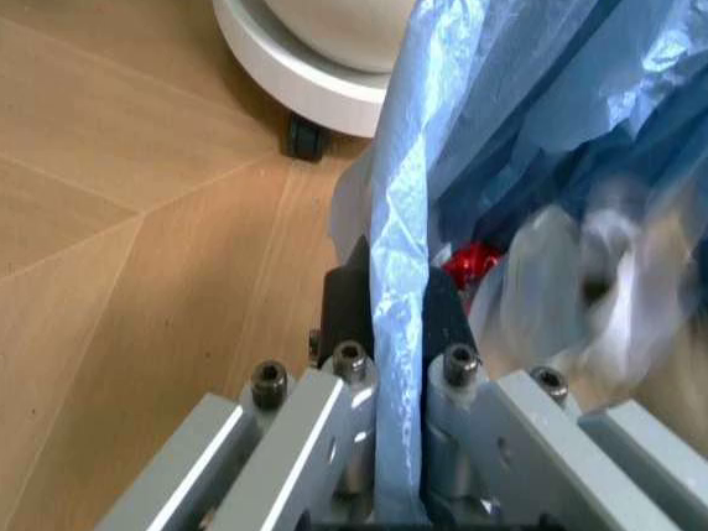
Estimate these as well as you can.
So how far away from us is the point at (112,272) in this picture, in meters? Just the number.
0.407
I'm checking: the point at (664,89) further than 0.3 m from the camera? Reply YES or NO.
NO
Could you check if the point at (297,289) is closer to the camera than 0.6 m? Reply YES or NO.
YES
What's the difference between how far the point at (310,84) is and how far the point at (406,290) is from the camera, in meters? Just the number.
0.311
How far is the point at (664,89) located from the point at (297,289), in meters? Just the number.
0.337
